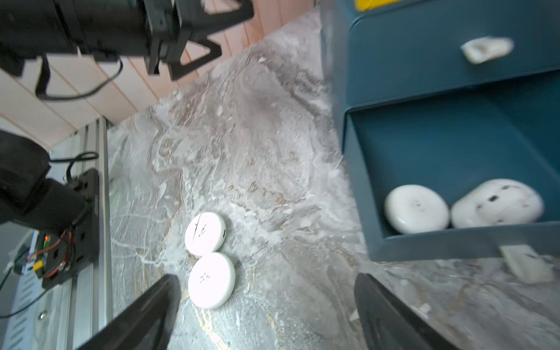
**Question:** Suppose you drive the end effector forward by 330 millimetres. Would you still come up short of the drawer at pixel x=446, y=142?
**Answer:** nope

**Question:** In the camera on the hand, the drawer at pixel x=446, y=142 is how much up or down from the gripper center line? Reply in plain English.
**Answer:** Jog 15 millimetres up.

**Question:** Side of the drawer at pixel x=446, y=142 with respect to the end effector: left or right? Reply in plain English.
**Answer:** right

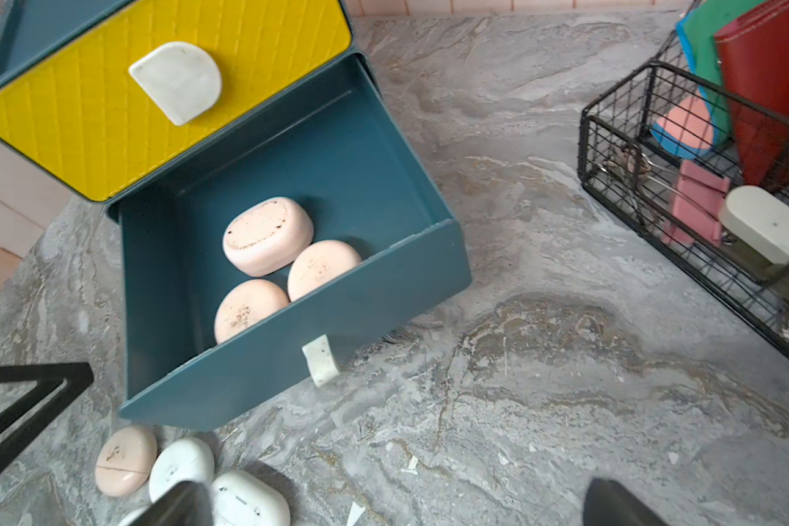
**Question:** Suppose you drive the end effector forward by 200 millimetres. Would you still come up short of the drawer at pixel x=320, y=149?
**Answer:** yep

**Question:** In the camera on the hand, the drawer at pixel x=320, y=149 is how much up or down from the gripper center line? Reply in plain English.
**Answer:** Jog 22 millimetres up.

**Question:** Side of the drawer at pixel x=320, y=149 with respect to the end effector: left or right? Reply in plain English.
**Answer:** left

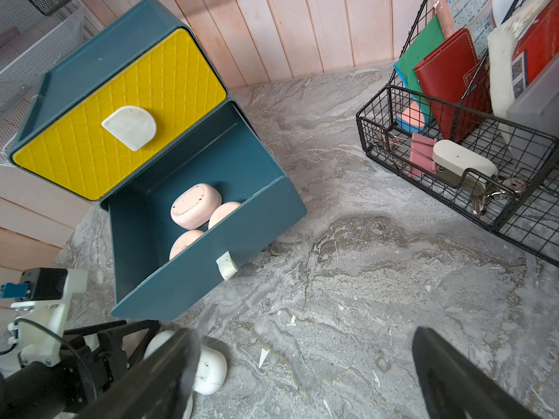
**Question:** Suppose you drive the end effector forward by 500 millimetres. Would you still come up short of the drawer at pixel x=219, y=154?
**Answer:** nope

**Question:** Side of the drawer at pixel x=219, y=154 with respect to the end effector: left or right? Reply in plain English.
**Answer:** left

